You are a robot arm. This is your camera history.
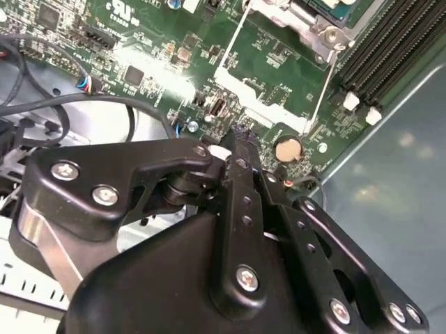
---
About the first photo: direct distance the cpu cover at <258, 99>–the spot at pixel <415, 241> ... 22 centimetres
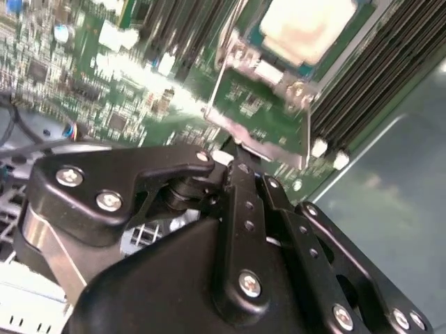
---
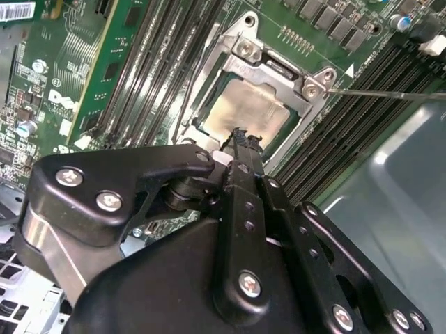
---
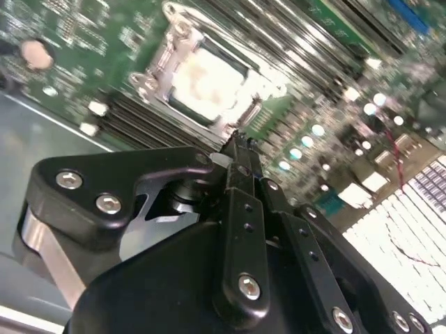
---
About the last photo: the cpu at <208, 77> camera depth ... 20 centimetres
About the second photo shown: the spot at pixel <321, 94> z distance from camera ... 18 centimetres
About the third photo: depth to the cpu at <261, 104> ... 17 centimetres
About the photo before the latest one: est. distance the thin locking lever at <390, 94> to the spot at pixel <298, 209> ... 10 centimetres
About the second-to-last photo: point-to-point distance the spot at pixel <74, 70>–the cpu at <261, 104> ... 11 centimetres
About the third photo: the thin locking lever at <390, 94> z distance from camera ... 16 centimetres
